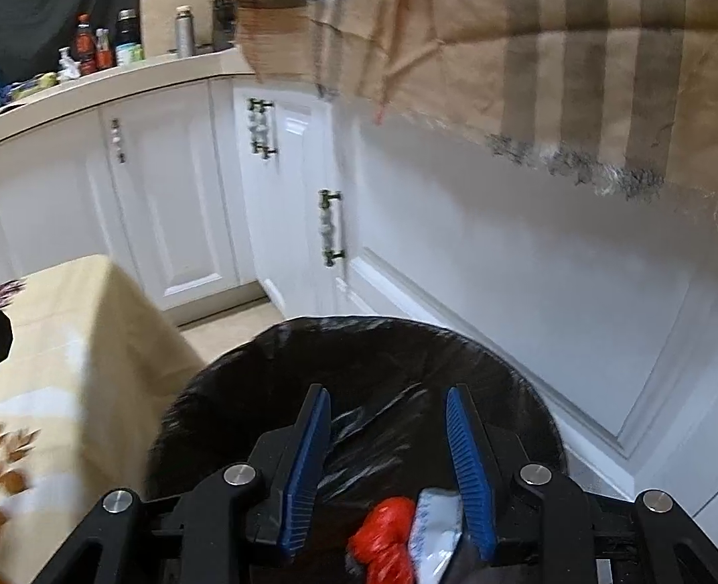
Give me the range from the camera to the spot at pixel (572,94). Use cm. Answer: approximately 17.5 centimeters
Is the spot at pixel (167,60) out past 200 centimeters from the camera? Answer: no
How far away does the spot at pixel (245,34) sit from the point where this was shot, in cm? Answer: approximately 40.7 centimeters
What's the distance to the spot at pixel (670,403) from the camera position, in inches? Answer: approximately 8.6 inches
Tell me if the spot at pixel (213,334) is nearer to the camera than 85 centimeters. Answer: no
